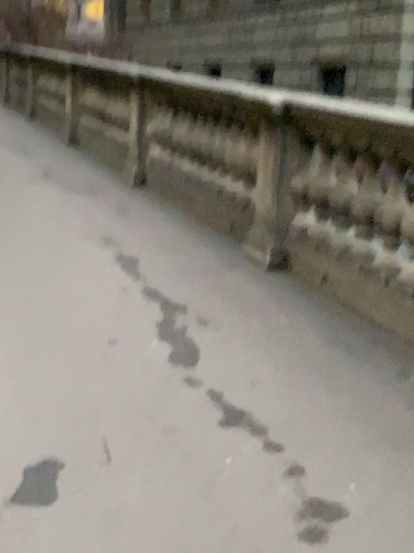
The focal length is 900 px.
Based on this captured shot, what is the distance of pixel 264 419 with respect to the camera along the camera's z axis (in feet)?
11.6

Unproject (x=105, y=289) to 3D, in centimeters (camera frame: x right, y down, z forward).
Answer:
(-54, 7, 474)

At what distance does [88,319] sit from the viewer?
14.4 ft

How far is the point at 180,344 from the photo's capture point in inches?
165

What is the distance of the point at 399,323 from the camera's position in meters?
4.37

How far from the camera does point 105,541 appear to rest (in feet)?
8.85

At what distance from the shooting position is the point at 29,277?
4.85m

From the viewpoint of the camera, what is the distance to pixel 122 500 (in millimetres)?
2941

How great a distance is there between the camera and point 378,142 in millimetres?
4783

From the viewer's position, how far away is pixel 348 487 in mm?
3049

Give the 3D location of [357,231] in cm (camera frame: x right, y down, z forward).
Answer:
(81, -25, 484)
